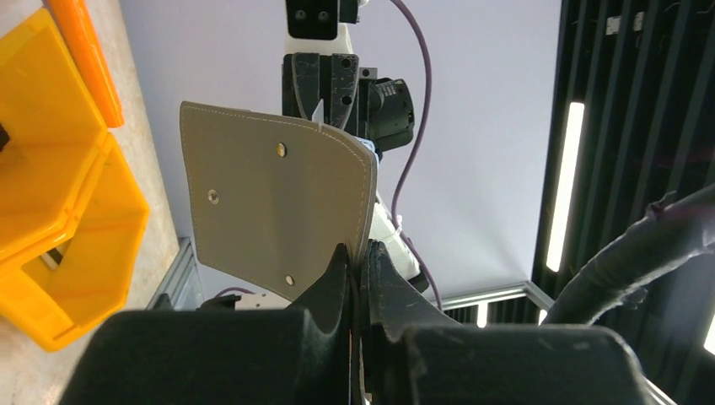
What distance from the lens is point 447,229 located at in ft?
3.199

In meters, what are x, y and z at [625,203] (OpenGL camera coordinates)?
(1.485, -0.007, -2.045)

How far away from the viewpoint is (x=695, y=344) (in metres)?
1.804

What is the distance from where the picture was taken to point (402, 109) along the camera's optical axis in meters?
0.383

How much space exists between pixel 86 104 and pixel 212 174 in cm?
27.1

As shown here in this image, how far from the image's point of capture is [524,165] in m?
0.950

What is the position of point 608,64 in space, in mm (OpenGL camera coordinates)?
(1364, 768, -2006)

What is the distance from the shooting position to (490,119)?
885mm

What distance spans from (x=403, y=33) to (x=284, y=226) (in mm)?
729

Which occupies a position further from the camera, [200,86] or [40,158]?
[200,86]

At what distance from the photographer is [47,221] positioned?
0.919 feet

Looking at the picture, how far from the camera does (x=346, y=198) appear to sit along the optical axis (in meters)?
0.136

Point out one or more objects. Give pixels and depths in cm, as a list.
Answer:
- card holder (270, 202): 16.5 cm

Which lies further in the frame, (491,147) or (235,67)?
(491,147)

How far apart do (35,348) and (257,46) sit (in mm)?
609

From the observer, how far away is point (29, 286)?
292 millimetres

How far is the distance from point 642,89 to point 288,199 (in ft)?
7.459

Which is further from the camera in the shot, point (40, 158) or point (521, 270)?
point (521, 270)
